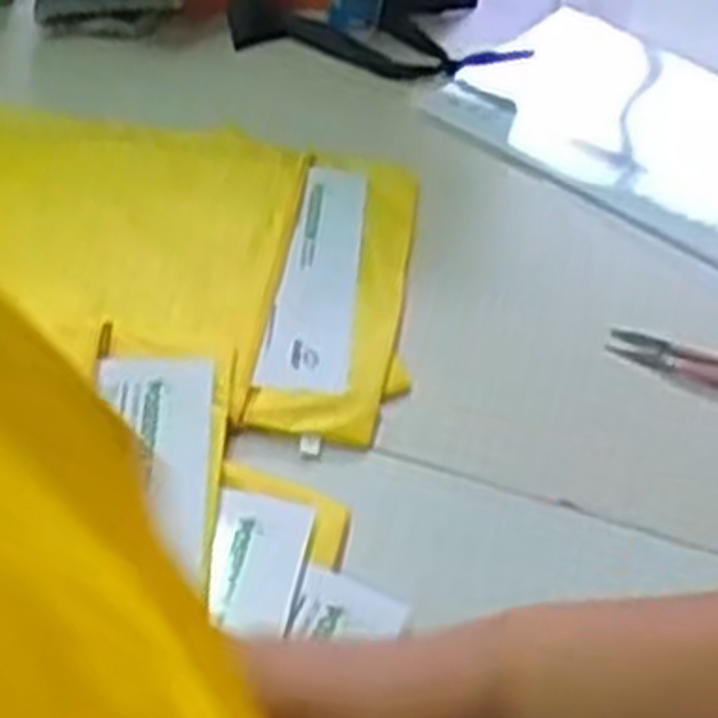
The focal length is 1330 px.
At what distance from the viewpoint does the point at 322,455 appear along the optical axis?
716 millimetres

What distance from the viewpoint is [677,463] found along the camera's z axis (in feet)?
2.490

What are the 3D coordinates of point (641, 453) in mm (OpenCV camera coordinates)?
(154, 53, 758)

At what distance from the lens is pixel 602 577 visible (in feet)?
2.331

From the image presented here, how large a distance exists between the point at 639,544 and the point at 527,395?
10.8 cm

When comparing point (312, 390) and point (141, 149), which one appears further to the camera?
point (141, 149)

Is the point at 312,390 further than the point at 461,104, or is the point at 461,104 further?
the point at 461,104

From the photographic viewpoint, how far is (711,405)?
2.657 feet

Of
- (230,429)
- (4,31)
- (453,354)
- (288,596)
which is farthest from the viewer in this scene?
(4,31)

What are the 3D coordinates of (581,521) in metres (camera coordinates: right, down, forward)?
(0.116, 0.086, 0.723)

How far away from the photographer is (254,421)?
72.6 cm

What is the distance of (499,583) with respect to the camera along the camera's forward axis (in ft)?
2.318

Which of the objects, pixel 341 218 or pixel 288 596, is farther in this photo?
pixel 341 218

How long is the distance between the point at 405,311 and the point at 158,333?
149mm

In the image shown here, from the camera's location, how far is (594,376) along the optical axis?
80.5 centimetres

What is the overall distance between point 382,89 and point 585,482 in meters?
0.395

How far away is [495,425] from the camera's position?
757mm

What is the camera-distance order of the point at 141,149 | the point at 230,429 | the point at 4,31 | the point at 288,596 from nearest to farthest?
1. the point at 288,596
2. the point at 230,429
3. the point at 141,149
4. the point at 4,31

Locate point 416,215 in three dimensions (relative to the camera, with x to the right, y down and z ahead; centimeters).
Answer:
(3.6, -9.3, 88.1)

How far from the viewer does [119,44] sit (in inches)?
38.02

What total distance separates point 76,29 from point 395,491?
477 mm

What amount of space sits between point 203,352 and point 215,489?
0.356 feet

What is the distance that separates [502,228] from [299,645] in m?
0.485
